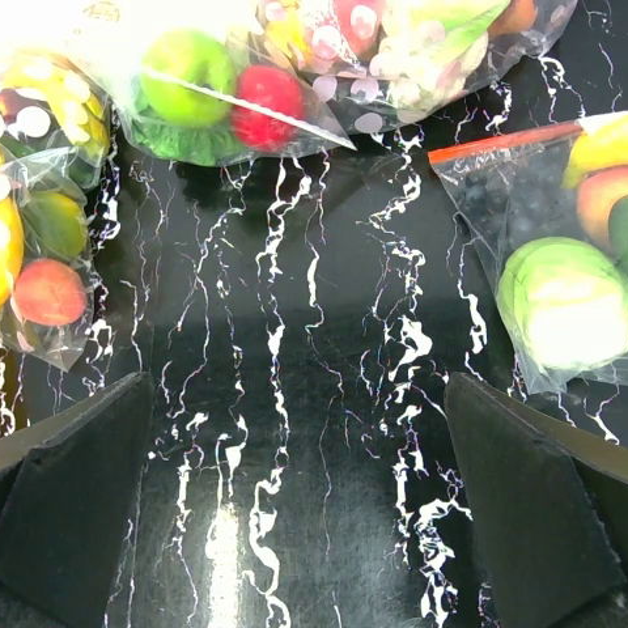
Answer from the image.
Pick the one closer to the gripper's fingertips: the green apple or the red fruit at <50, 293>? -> green apple
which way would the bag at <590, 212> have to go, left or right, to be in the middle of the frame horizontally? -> left
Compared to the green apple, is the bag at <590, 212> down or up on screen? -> down
